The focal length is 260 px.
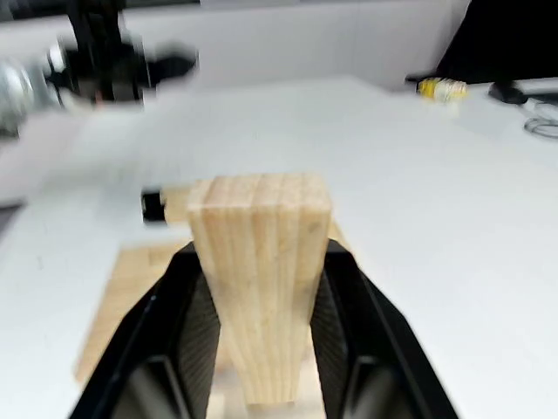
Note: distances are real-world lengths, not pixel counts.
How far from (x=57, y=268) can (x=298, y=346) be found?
0.296 m

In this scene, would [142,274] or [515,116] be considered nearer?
[142,274]

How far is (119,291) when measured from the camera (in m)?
0.234

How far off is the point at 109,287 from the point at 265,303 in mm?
218

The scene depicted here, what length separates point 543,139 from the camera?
47.1 cm

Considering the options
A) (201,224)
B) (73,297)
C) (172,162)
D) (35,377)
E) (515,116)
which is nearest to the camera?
(201,224)

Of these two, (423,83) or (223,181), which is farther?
(423,83)

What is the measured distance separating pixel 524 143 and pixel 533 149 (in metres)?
0.023

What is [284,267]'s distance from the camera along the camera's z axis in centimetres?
6.9

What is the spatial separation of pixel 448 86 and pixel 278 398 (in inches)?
29.56

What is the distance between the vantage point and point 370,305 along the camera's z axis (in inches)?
2.36

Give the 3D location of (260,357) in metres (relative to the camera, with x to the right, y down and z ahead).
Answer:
(-0.004, 0.051, 0.103)

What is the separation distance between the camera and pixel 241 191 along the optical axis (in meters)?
0.064

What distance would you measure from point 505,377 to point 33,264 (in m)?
0.439

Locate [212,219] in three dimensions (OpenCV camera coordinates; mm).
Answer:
(-14, -1, 61)

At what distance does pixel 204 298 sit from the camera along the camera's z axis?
0.230ft

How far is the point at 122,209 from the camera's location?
1.144 feet

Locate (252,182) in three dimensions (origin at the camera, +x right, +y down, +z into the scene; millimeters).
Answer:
(-5, -11, 67)

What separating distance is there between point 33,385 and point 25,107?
0.272 m

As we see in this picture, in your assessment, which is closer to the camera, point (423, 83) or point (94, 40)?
point (94, 40)

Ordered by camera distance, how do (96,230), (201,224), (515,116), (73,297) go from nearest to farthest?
(201,224)
(73,297)
(96,230)
(515,116)

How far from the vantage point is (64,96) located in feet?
0.890

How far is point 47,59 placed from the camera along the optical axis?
10.37 inches
